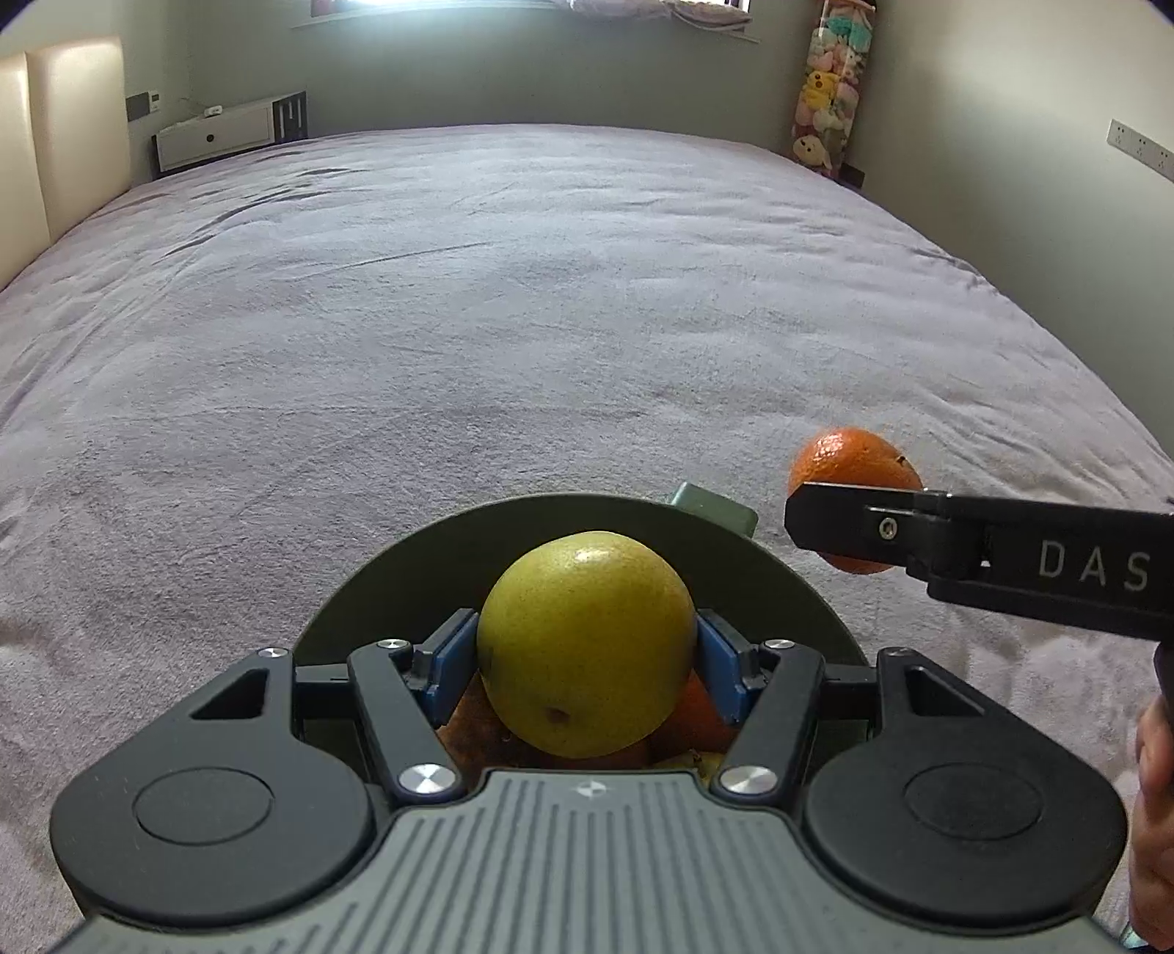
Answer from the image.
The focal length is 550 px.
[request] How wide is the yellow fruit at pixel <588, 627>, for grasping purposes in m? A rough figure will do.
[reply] 0.05
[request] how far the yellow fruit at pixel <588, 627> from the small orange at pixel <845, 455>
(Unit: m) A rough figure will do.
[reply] 0.09
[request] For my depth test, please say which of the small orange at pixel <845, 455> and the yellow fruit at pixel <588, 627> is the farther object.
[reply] small orange
